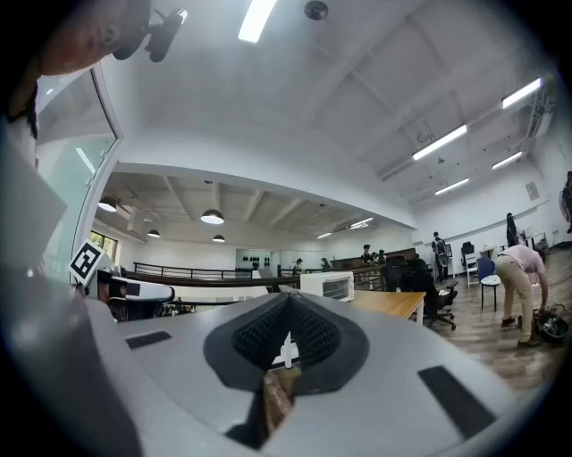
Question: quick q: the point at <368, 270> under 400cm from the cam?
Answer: yes

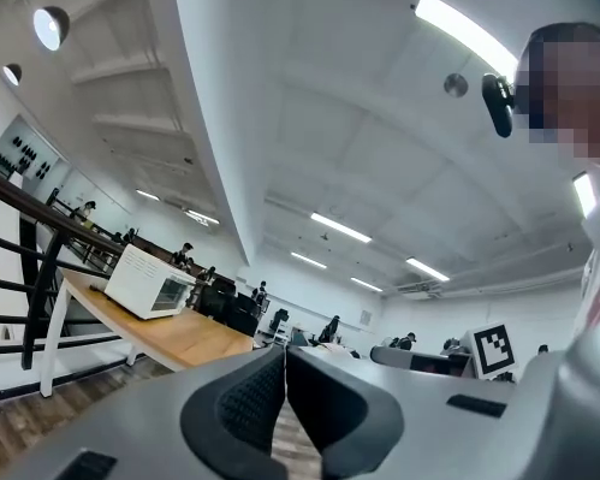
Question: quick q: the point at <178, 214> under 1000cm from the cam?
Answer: yes

